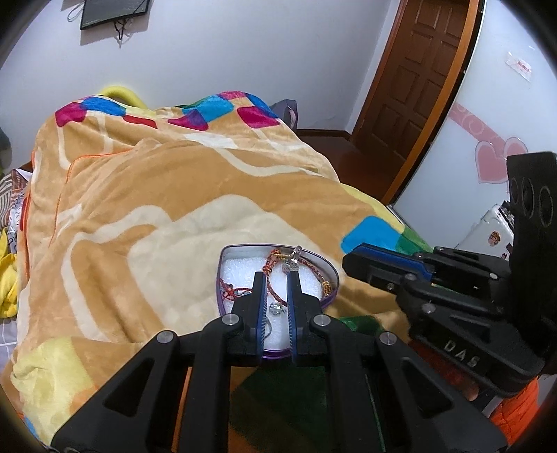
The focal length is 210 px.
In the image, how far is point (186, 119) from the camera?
0.553 metres

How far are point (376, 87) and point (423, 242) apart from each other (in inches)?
76.06

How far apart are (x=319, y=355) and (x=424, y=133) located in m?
1.175

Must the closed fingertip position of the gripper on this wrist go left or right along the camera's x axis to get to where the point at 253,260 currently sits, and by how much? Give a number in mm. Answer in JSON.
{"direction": "left", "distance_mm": 21}

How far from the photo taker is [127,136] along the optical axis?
34.5cm

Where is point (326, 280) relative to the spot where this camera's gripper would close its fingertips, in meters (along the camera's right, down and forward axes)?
(0.041, 0.013, 0.046)

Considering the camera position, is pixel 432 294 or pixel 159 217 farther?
pixel 159 217

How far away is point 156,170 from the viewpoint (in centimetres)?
22.4

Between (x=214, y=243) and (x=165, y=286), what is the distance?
0.068 m

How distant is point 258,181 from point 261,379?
0.224 metres

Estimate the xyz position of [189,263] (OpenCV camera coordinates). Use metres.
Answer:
(-0.083, 0.036, 0.185)

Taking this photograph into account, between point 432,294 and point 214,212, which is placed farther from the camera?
point 214,212

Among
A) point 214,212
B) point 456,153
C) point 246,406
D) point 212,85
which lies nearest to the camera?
point 246,406

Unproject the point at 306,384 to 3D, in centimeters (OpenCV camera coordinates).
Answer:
(2.0, 11.9, 12.6)

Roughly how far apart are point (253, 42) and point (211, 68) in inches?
12.38

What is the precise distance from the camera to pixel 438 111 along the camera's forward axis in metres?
0.712

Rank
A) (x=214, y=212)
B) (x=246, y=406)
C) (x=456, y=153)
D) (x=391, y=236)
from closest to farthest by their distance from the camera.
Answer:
(x=246, y=406)
(x=214, y=212)
(x=391, y=236)
(x=456, y=153)

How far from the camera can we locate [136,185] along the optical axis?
0.207 meters

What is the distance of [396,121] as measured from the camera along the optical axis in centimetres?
150.4

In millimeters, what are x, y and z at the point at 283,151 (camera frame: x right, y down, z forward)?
(13, -190, 531)

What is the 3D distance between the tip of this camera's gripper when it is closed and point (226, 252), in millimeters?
62

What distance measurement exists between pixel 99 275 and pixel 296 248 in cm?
18.5

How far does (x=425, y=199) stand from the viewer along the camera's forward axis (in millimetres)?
971

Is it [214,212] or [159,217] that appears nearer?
[159,217]

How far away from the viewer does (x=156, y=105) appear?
3.284 ft

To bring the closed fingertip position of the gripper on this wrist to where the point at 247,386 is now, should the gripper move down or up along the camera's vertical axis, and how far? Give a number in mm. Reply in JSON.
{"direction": "down", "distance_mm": 81}

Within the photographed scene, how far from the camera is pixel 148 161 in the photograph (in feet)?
0.744
